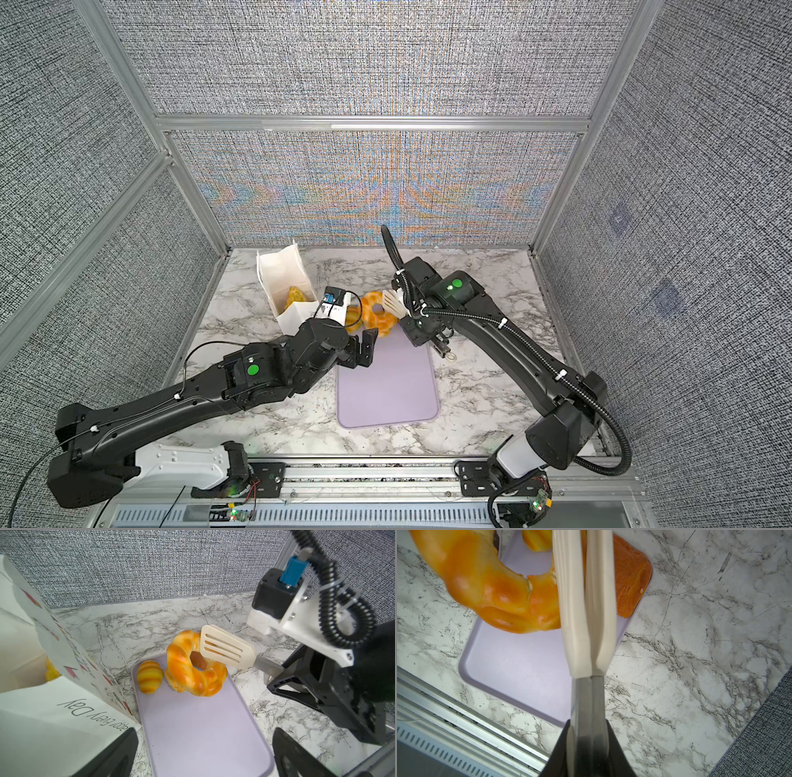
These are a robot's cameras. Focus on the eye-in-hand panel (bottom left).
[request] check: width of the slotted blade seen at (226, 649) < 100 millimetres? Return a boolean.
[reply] True
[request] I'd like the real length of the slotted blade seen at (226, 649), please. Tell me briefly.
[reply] My estimate is 88 millimetres.
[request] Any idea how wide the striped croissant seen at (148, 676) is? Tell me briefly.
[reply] Somewhere near 65 millimetres.
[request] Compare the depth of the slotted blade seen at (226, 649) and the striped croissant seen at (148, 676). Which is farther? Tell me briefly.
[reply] The striped croissant, it's more distant.
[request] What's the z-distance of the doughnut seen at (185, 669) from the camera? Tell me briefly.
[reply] I'd estimate 192 millimetres.
